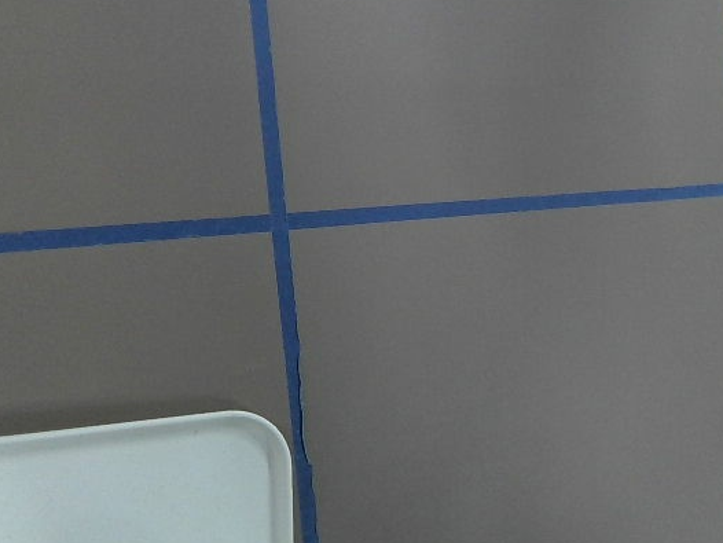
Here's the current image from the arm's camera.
The depth gap between pixel x=480, y=46 and the farther pixel x=716, y=41 is 0.079 meters.
Pixel x=572, y=468 appears at a camera distance of 0.447 meters.
From the lens, pixel x=96, y=448 is about 0.338 meters away.
The depth of pixel x=205, y=246 is 0.359 meters.
The z-distance from the camera to pixel x=327, y=426 is 0.384 meters.
The estimated distance from pixel x=327, y=426 to pixel x=96, y=448 is 0.125 meters.
From the lens, pixel x=397, y=410 is about 0.400 meters away.
A string stretched from pixel x=397, y=410 to pixel x=716, y=41 would measure 0.394 meters.
